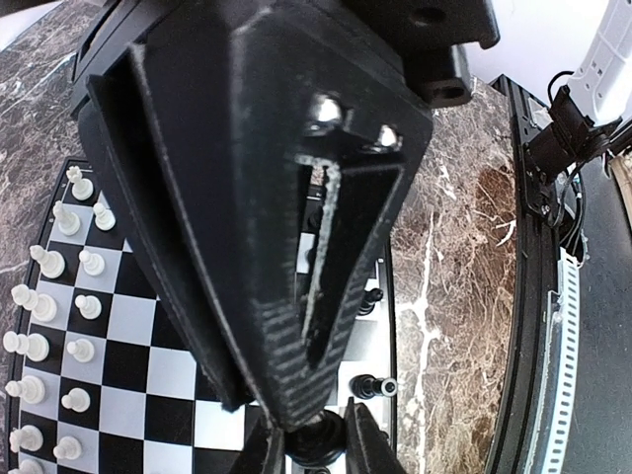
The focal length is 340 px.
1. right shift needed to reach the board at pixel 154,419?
No.
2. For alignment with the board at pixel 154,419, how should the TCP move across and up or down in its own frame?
Left: 10.0 centimeters / down: 9.1 centimeters.
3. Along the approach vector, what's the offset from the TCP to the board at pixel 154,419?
About 5.5 centimeters.
